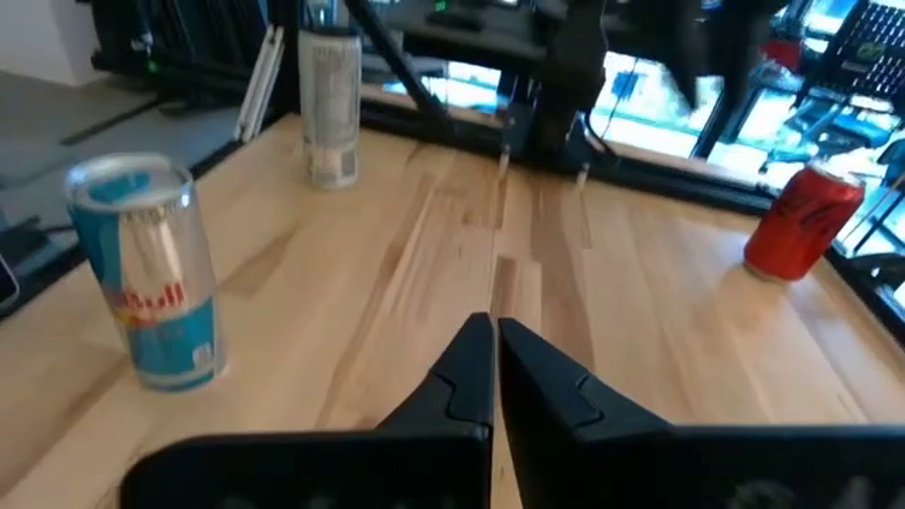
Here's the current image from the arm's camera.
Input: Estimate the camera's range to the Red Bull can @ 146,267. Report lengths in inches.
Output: ~8.7 in
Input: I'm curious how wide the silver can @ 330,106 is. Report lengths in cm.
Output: ~5.4 cm
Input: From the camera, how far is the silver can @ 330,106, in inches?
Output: ~17.2 in
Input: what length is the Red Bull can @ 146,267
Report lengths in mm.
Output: ~140 mm
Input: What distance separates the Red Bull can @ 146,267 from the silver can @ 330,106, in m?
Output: ~0.263 m
